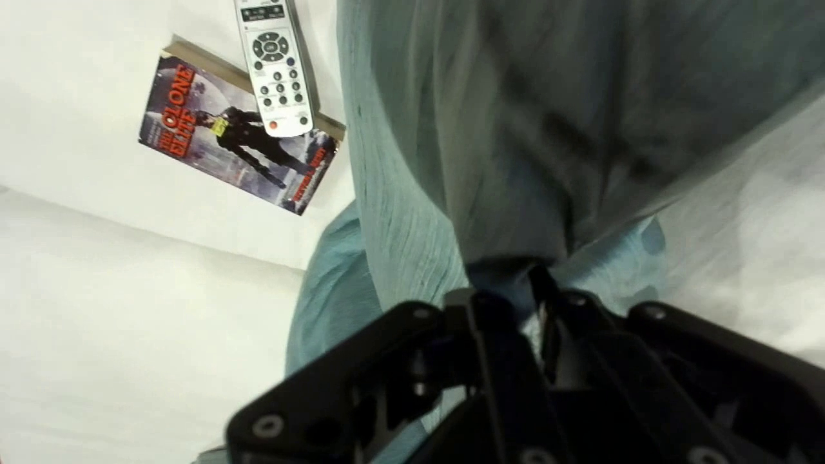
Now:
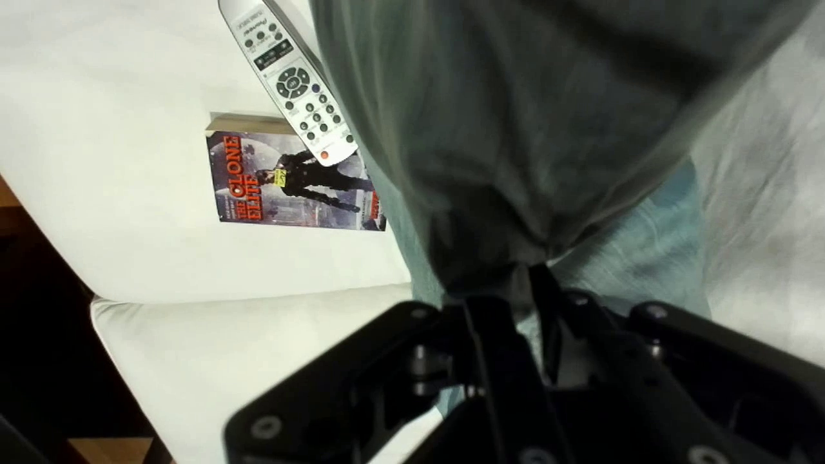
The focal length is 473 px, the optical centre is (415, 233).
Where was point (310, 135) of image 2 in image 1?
[267, 101]
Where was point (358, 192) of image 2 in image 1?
[291, 171]
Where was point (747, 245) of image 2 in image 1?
hidden
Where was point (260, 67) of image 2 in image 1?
[245, 18]
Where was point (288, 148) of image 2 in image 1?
[239, 103]
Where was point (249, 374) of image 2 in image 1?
[101, 301]
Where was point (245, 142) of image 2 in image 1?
[198, 78]
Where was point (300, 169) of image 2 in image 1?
[243, 127]
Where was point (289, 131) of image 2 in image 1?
[248, 89]
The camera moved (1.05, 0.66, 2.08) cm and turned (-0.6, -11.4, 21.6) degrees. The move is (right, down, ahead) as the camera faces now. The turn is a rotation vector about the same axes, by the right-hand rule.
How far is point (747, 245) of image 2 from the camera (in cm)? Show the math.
Same point in image 1: hidden, so can't triangulate
Depth by eye ≈ 30.3 cm
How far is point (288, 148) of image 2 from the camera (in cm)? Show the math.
Same point in image 1: (239, 103)
Lens distortion: small
Corrected for the turn = (239, 103) rotated by (0.6, 11.4, -21.6) degrees = (304, 159)
Disparity in x = 304 - 288 = 16 px
Pixels from centre = 304 - 415 = -111 px
Depth = (focal length * move right - pixels from centre * move ahead) / disparity = (473 * 1.05 - (-111) * 2.08) / 16 = (496.65 - (-230.88)) / 16 = 727.53 / 16 = 45.5 cm
